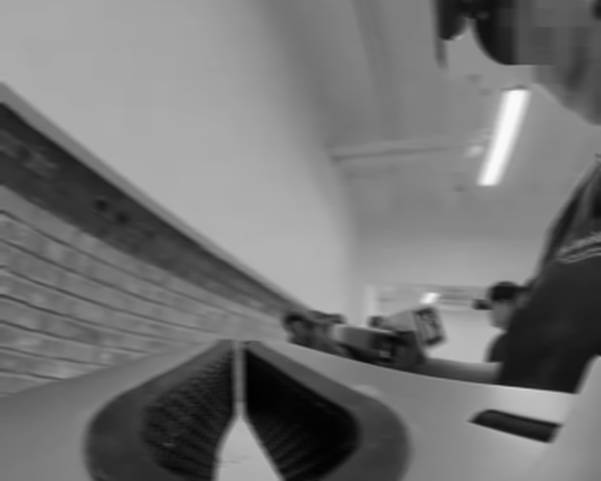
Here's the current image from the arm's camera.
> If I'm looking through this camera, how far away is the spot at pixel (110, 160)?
49.4 centimeters
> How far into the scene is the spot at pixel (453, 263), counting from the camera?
342.2 centimeters
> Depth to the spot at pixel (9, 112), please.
32.5 centimeters
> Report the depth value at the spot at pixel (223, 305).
119.3 centimeters
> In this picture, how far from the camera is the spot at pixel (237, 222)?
103.0 centimeters
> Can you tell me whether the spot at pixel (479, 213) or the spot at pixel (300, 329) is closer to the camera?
the spot at pixel (300, 329)
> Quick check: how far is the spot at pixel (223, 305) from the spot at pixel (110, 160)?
86.9 centimeters
